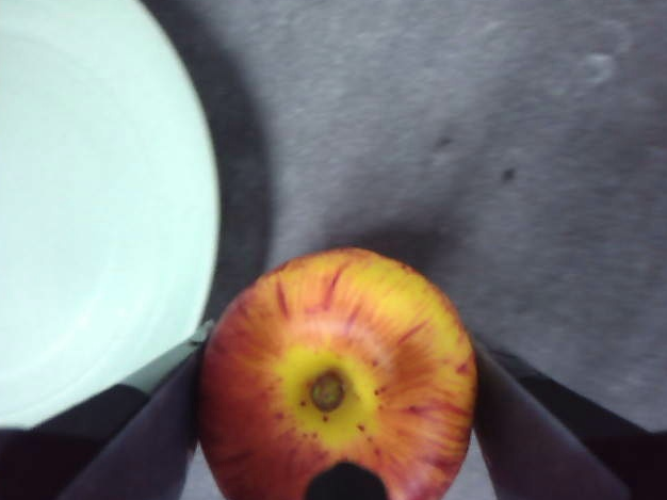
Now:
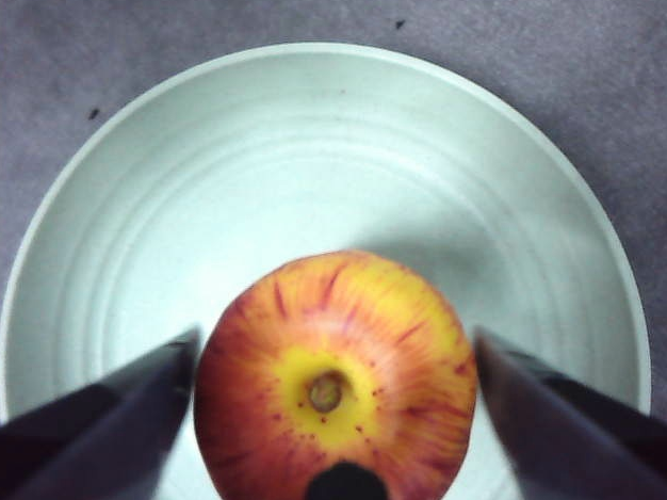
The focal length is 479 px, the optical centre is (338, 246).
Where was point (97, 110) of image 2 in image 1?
out of view
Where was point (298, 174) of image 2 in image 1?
out of view
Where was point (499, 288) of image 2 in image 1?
[116, 135]
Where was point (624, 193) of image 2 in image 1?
[212, 21]
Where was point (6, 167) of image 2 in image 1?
out of view
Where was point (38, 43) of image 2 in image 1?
out of view
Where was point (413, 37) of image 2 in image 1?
out of view
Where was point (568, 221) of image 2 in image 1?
[126, 47]
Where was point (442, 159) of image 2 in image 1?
[30, 28]
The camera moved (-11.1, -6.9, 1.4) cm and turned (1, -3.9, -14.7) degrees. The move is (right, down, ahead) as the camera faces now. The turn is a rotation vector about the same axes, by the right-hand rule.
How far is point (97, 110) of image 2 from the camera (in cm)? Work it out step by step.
Same point in image 1: out of view, so can't triangulate
Depth by eye ≈ 18.9 cm
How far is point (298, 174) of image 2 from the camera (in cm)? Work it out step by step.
Same point in image 1: out of view, so can't triangulate
Depth by eye ≈ 17.5 cm
